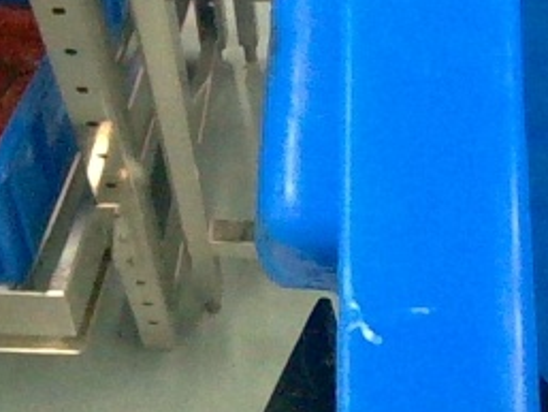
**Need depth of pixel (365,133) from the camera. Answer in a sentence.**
I'd estimate 6.8 cm.

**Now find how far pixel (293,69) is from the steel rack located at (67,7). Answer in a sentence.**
The distance is about 74.7 cm.

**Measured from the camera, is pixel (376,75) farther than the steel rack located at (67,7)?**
No

